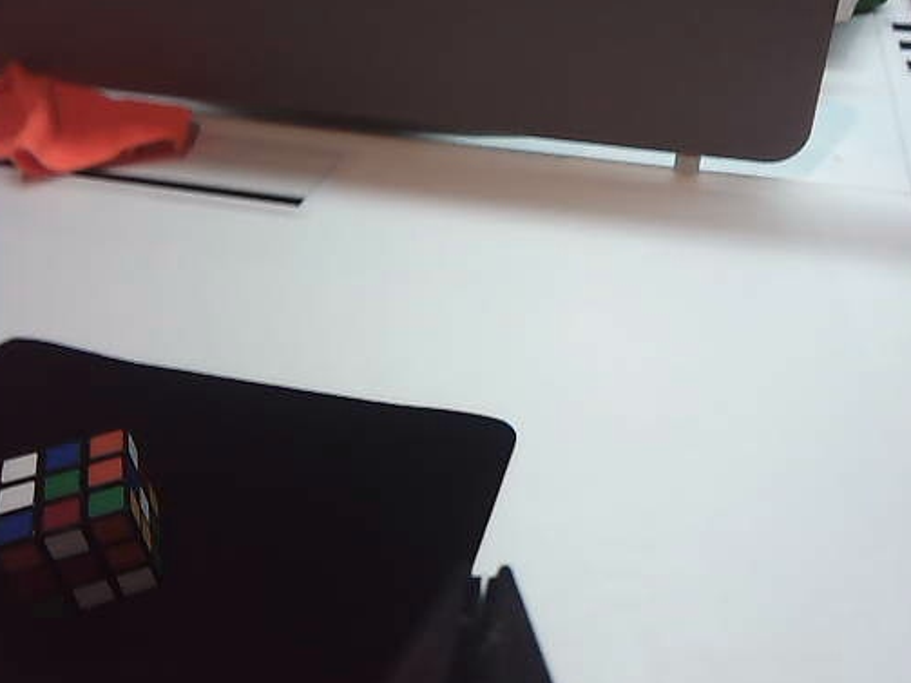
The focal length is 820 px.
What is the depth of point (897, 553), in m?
0.432
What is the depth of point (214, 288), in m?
0.612
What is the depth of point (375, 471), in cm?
46.9
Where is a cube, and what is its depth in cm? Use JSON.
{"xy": [76, 506], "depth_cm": 37.7}
